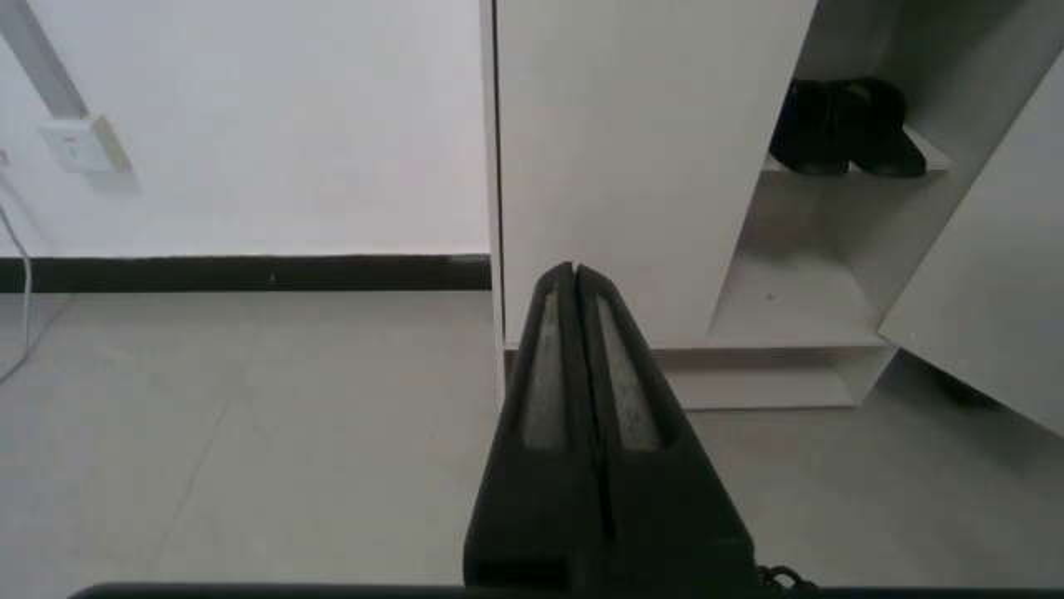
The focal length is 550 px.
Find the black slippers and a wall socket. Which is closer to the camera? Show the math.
Black slippers: pixel (847, 130), depth ≈ 56.1 cm
Wall socket: pixel (83, 147), depth ≈ 67.3 cm
Compare the depths: 56.1 < 67.3
Closer to the camera: black slippers
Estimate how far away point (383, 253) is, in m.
0.814
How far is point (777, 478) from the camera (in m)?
0.649
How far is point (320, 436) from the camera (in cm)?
67.3
